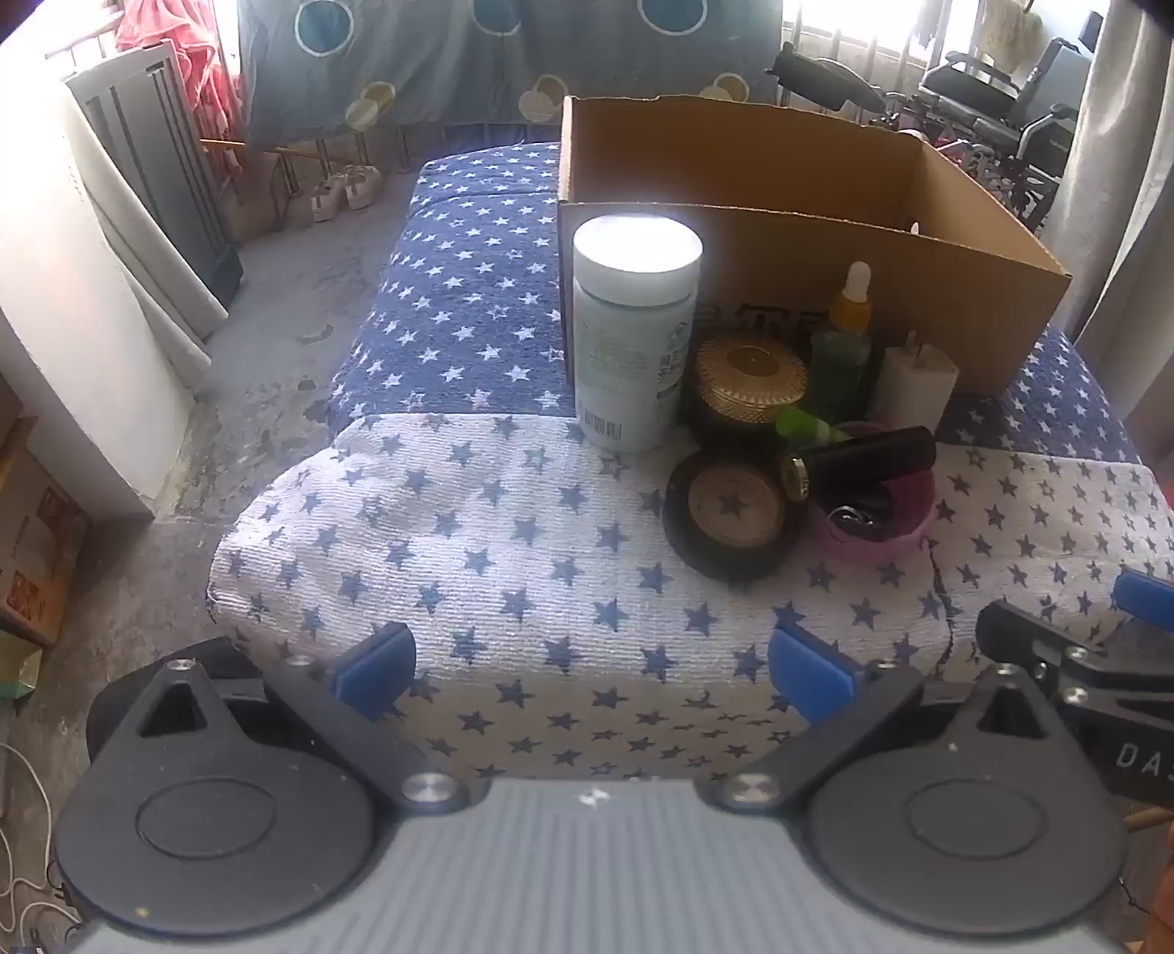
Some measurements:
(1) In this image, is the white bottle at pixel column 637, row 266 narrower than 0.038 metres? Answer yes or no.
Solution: No.
